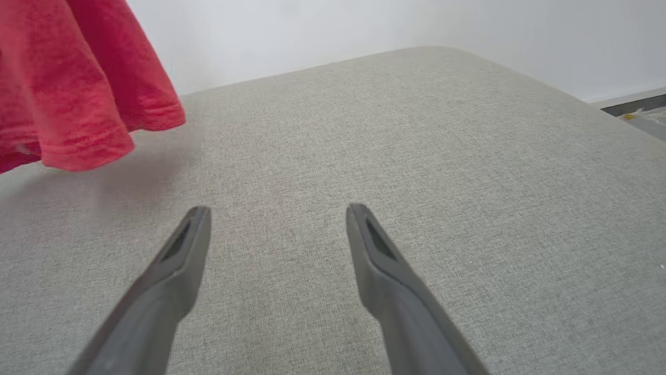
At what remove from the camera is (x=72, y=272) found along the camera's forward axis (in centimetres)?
20.3

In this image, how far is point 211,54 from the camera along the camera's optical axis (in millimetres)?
602

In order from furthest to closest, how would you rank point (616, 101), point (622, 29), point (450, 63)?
point (616, 101), point (622, 29), point (450, 63)

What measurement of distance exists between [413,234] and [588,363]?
10.5cm

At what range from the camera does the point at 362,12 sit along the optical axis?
63.6cm

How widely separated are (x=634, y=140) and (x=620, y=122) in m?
0.030

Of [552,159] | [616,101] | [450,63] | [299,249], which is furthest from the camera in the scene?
[616,101]

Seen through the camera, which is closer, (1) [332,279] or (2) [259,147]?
(1) [332,279]

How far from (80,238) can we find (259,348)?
162 millimetres

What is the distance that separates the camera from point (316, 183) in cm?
25.9

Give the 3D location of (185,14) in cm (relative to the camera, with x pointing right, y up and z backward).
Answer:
(-24.9, 29.4, -55.9)

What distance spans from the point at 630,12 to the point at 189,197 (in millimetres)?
968

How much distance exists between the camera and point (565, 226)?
224mm

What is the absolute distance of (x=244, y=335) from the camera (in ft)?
0.582

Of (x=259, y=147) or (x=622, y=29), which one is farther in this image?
(x=622, y=29)

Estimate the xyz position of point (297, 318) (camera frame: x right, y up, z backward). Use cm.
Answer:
(-2.0, -7.3, -18.4)

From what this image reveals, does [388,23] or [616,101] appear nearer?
[388,23]

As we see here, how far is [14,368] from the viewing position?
6.33 inches

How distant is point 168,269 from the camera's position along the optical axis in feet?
0.257

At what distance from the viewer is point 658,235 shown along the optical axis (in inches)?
8.57

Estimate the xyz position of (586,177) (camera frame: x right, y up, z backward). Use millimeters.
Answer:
(177, 7, -256)

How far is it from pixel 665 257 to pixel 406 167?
0.159m

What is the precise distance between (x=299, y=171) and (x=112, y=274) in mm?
151
